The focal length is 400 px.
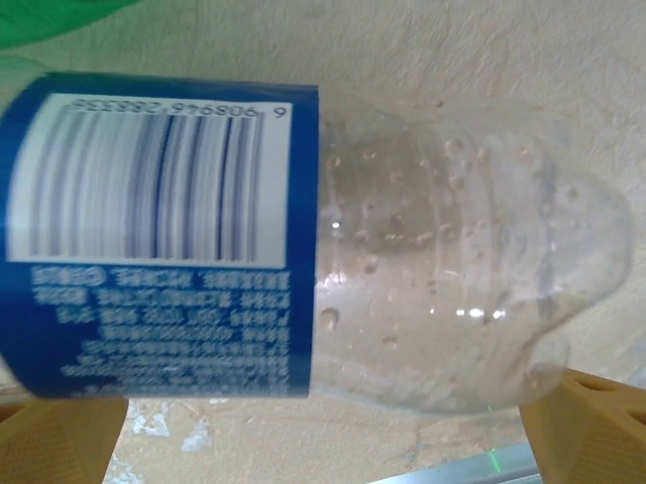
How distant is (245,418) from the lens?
0.131m

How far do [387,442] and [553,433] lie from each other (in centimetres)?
7.2

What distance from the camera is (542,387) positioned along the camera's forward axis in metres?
0.085

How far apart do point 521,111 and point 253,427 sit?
0.413 feet

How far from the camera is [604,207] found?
0.368 ft

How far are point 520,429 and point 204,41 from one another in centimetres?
16.1

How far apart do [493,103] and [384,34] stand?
0.033 m

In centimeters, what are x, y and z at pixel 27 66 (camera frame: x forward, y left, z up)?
(8.9, 6.6, 3.9)

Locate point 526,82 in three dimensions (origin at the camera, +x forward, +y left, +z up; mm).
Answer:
(101, -53, 40)

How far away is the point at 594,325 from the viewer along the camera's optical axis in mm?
131

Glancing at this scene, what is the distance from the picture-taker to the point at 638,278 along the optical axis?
0.126 m

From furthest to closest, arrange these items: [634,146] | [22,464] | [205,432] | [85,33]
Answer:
1. [205,432]
2. [634,146]
3. [85,33]
4. [22,464]

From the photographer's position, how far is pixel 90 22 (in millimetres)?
87

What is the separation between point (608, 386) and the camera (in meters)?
0.078

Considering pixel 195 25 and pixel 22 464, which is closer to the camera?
pixel 22 464

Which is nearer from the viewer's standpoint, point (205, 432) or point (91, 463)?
point (91, 463)

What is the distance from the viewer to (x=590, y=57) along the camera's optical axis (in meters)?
0.100
